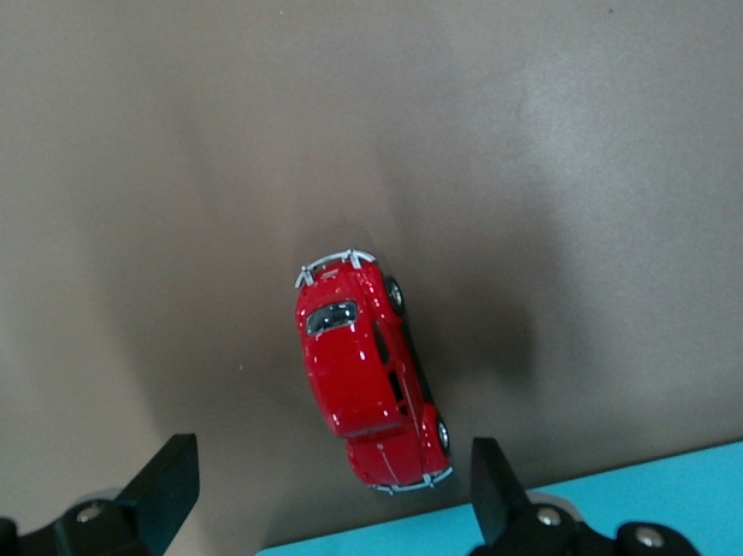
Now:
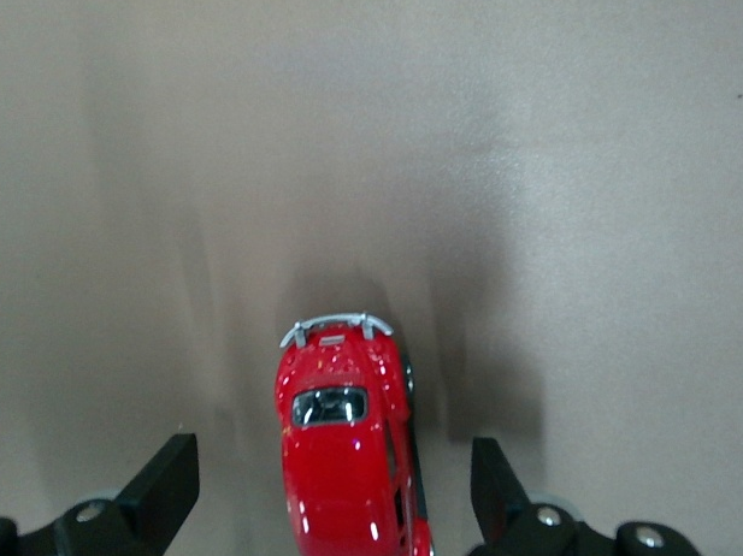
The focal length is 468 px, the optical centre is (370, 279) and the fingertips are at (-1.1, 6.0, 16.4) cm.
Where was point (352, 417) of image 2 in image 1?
[347, 322]
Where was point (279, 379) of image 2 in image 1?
[298, 310]
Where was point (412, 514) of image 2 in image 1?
[413, 395]
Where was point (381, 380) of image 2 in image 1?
[369, 295]
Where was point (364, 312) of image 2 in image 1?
[350, 248]
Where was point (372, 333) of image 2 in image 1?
[359, 263]
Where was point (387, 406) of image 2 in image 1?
[374, 312]
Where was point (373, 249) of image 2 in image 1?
[352, 202]
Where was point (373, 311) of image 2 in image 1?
[359, 247]
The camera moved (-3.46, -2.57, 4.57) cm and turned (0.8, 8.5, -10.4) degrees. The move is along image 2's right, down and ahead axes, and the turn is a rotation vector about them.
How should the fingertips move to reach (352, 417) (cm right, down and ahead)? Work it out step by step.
In image 1: (347, 322)
Lens distortion: small
Without the rotation = (347, 322) rotated by (-0.8, -8.5, 10.4) degrees = (268, 318)
Parallax in y = 318 - 417 = -99 px
Pixels from centre = 318 - 279 = 39 px
Depth = (focal length · move down - pixels from centre · move ahead) / parallax = (468 · (-2.57) - 39 · 4.57) / (-99) = (-1202.76 - 178.23) / (-99) = -1380.99 / (-99) = 13.9 cm
Right of the camera = (x - centre x) · depth / focal length = (352 - 370) · 13.9 / 468 = -0.5 cm
Down from the camera = (y - centre y) · depth / focal length = (417 - 279) · 13.9 / 468 = 4.1 cm
From the fingertips = (right, down, depth) - fingertips = (-0.5, 4.1, 13.9) - (-1.1, 6.0, 16.4) = (0.6, -1.9, -2.5) cm
Between the fingers? no
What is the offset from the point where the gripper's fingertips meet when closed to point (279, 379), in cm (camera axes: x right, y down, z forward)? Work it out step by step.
In image 1: (298, 310)
Lens distortion: small
Without the rotation = (298, 310) rotated by (-0.8, -8.5, 10.4) degrees = (220, 297)
Parallax in y = 297 - 379 = -82 px
Pixels from centre = 297 - 279 = 18 px
Depth = (focal length · move down - pixels from centre · move ahead) / parallax = (468 · (-2.57) - 18 · 4.57) / (-82) = (-1202.76 - 82.26) / (-82) = -1285.02 / (-82) = 15.7 cm
Right of the camera = (x - centre x) · depth / focal length = (279 - 370) · 15.7 / 468 = -3.1 cm
Down from the camera = (y - centre y) · depth / focal length = (379 - 279) · 15.7 / 468 = 3.4 cm
From the fingertips = (right, down, depth) - fingertips = (-3.1, 3.4, 15.7) - (-1.1, 6.0, 16.4) = (-2.0, -2.6, -0.7) cm
Between the fingers? no
